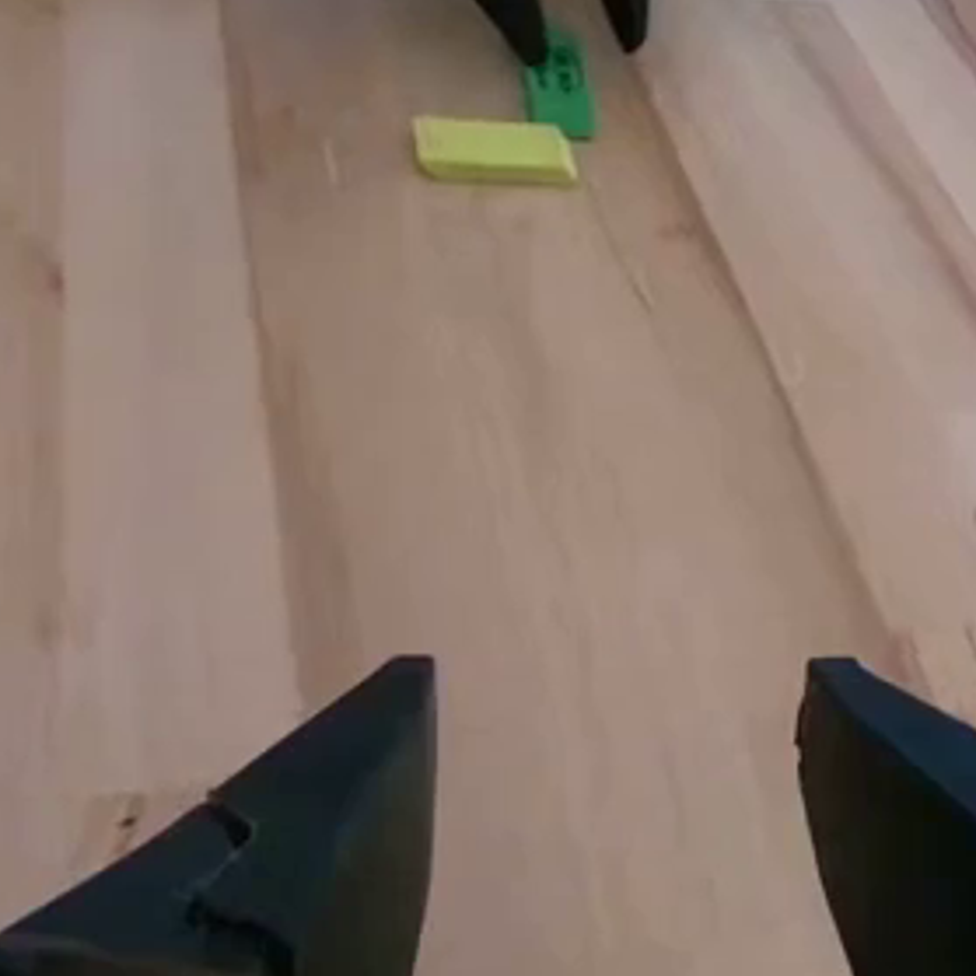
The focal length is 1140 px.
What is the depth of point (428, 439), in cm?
27.7
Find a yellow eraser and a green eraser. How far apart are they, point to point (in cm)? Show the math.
Yellow eraser: pixel (505, 152), depth ≈ 33.6 cm
Green eraser: pixel (557, 99), depth ≈ 35.9 cm
Difference in the image plane ≈ 2.9 cm
Depth difference = 35.9 - 33.6 = 2.3 cm
Distance = √(difference in the image plane² + depth difference²) = √(2.9² + 2.3²) = 3.7 cm
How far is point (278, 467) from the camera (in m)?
0.265
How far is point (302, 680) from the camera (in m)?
0.235
